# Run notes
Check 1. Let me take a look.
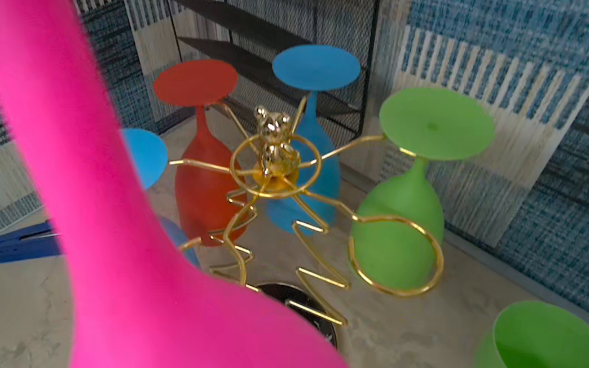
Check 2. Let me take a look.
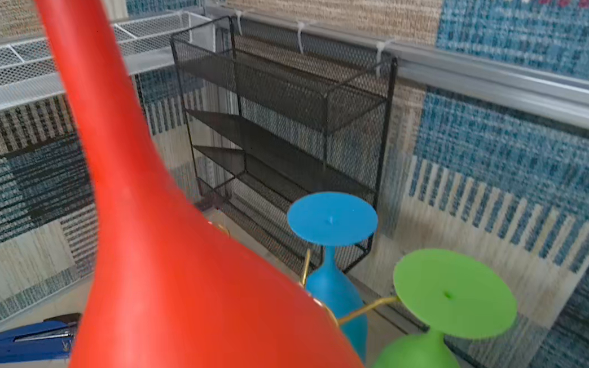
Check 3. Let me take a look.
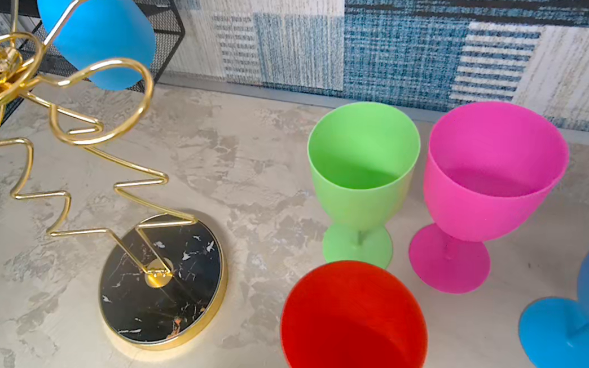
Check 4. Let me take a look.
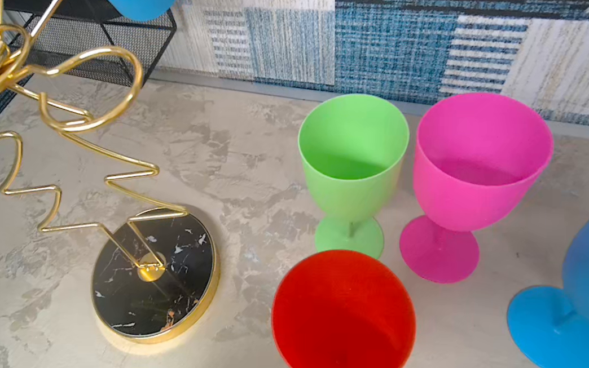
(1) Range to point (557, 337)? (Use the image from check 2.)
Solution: 20.3 inches.
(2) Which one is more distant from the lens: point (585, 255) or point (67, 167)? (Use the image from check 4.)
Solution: Point (67, 167).
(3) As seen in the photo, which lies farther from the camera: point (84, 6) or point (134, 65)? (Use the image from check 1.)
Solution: Point (134, 65).
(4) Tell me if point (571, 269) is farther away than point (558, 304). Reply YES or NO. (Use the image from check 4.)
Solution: NO.
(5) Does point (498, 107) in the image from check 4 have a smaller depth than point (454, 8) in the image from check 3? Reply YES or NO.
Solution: YES.
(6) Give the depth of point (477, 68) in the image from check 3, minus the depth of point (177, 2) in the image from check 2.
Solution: -6.8 inches.
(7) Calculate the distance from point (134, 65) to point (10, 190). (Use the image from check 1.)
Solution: 12.7 inches.
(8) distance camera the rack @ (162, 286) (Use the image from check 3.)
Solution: 16.4 inches.
